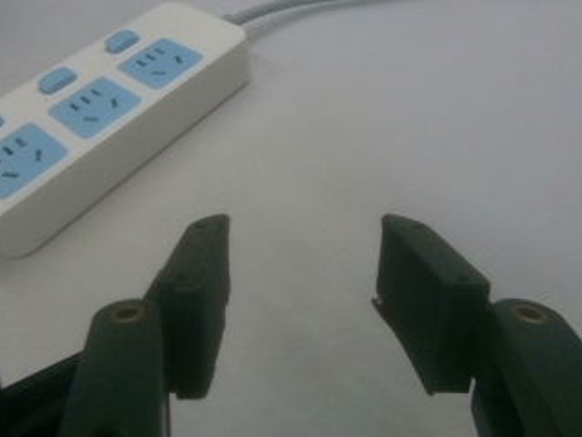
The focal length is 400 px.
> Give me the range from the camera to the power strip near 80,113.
179 mm
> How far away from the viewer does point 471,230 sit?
178 mm
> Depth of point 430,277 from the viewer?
77 mm
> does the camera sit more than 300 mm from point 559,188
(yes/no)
No
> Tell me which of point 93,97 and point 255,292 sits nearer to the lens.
Point 255,292
